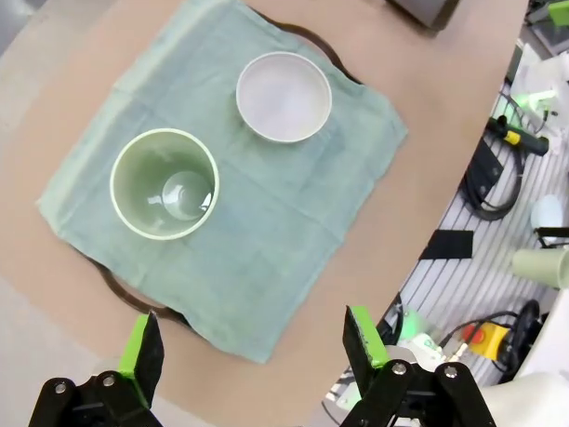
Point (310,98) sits 41 cm from the camera.
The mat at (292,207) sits 43 cm from the camera.
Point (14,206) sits 37 cm from the camera.
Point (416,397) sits 9 cm from the camera.
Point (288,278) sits 41 cm from the camera.
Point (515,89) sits 69 cm from the camera.
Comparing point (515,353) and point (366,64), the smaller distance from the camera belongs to point (366,64).
